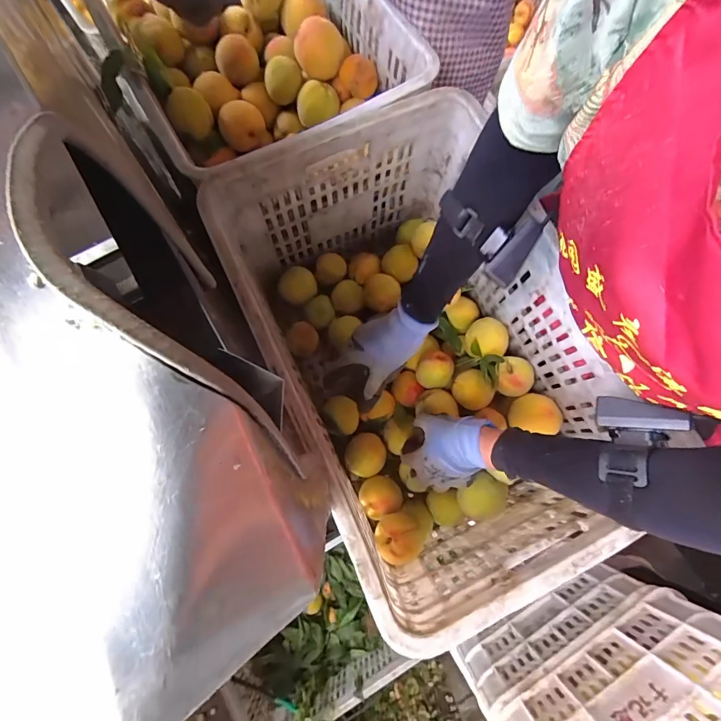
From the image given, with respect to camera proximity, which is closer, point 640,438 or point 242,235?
point 640,438

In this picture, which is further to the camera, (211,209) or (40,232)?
(211,209)

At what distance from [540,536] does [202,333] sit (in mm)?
408

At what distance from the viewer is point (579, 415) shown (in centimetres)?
50.8

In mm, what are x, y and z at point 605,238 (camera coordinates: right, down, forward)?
(152, -76, 235)

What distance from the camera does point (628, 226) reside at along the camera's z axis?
21.8cm

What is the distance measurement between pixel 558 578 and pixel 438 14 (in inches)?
26.34

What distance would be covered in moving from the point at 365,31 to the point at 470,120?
0.261 meters

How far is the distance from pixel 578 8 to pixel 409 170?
0.383m

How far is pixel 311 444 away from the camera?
0.362 meters

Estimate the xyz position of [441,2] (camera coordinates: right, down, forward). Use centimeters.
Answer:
(10.3, -45.6, 48.2)

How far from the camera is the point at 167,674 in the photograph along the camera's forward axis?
0.229 ft

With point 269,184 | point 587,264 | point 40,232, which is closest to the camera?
point 40,232

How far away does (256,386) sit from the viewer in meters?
0.293

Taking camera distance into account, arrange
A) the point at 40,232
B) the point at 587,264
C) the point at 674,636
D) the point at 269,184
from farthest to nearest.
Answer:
the point at 674,636 > the point at 269,184 > the point at 587,264 > the point at 40,232

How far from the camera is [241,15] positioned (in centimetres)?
58.8

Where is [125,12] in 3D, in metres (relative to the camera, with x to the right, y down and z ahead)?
(-0.379, -0.561, 0.611)

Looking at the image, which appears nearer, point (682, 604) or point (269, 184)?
point (269, 184)

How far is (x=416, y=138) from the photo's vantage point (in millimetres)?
507

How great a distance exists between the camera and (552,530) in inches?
16.40

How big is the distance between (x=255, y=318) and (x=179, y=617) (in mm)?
337

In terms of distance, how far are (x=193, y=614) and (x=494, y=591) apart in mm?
362

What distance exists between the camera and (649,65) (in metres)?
0.182
